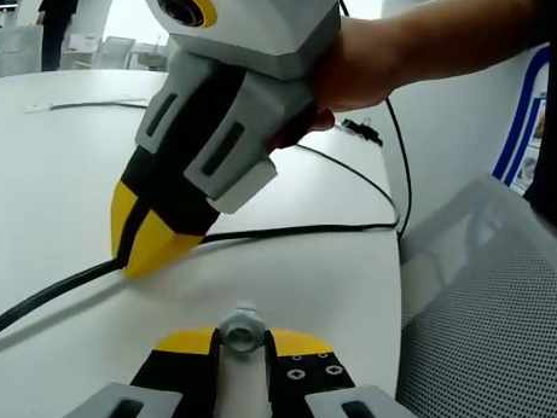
What's the depth of point <96, 346> in this frame (centimeters)? Digits only.
=> 8.6
how far away is point <96, 346> from point <359, 225>
(in centimeters) Digits only.
=> 30.0
So how far away from us is point <46, 137> in this picture (centimeters)? Digits only.
=> 21.5
Which of these is closer to the viewer: point <145, 257> or point <359, 225>?
=> point <145, 257>
